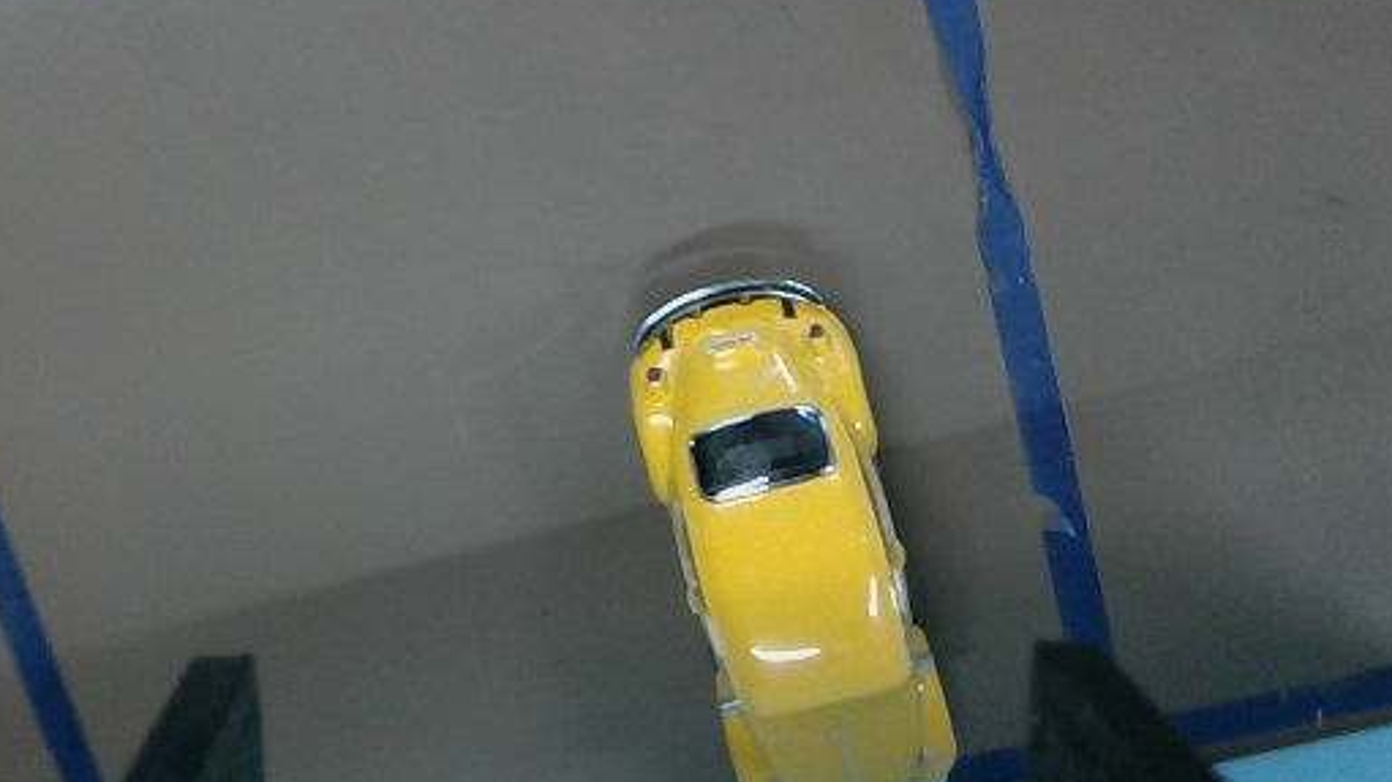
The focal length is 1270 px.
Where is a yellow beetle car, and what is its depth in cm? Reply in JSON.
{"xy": [750, 407], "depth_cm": 25.2}
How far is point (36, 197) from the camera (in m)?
0.281
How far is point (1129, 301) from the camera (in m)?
0.269
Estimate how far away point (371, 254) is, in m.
0.279
